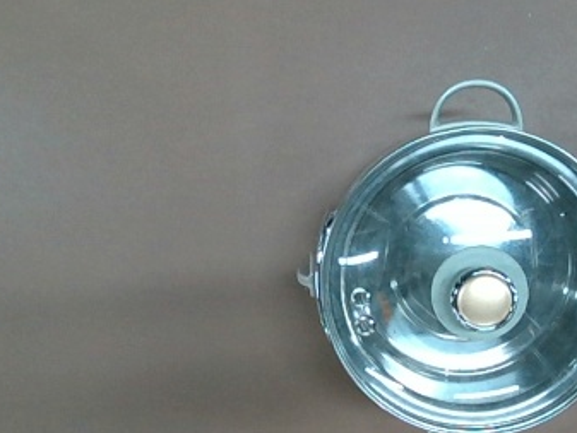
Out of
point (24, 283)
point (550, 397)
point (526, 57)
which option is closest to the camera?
point (550, 397)

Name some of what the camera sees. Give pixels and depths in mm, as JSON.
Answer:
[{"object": "pot", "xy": [478, 291], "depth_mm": 443}]

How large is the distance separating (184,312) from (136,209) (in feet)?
0.357

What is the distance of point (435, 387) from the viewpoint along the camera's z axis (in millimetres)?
534

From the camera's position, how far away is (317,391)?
65.1cm

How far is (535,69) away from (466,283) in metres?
0.259

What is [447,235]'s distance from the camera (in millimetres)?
587

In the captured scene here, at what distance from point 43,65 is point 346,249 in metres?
0.348

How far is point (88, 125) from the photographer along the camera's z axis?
2.197ft

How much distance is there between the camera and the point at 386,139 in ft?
2.050

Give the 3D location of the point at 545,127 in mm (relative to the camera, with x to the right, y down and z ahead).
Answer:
(239, -84, 599)

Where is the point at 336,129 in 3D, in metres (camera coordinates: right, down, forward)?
(0.046, -0.081, 0.632)

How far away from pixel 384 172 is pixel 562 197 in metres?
0.151

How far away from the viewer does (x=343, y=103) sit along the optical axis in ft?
2.064

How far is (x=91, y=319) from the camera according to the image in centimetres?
68.3

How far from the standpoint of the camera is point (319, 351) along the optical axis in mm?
648

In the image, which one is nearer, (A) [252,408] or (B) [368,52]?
(B) [368,52]

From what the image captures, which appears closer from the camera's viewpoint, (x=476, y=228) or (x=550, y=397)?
(x=550, y=397)
